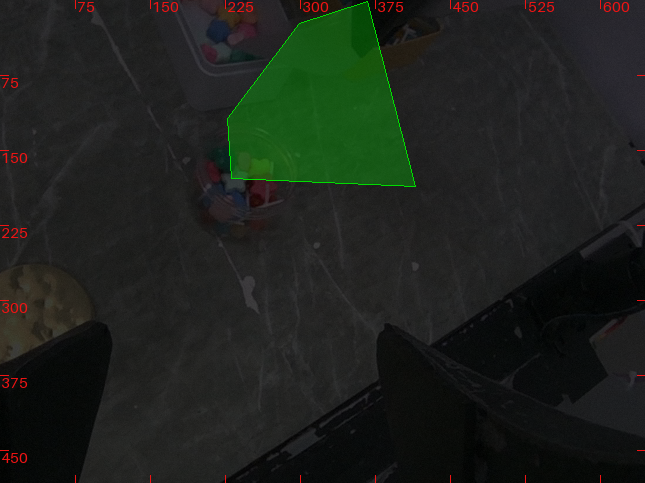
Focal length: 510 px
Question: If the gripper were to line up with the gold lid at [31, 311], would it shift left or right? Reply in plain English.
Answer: Looks like left.

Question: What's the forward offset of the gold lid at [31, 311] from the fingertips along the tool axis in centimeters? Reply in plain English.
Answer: 12.6cm more.

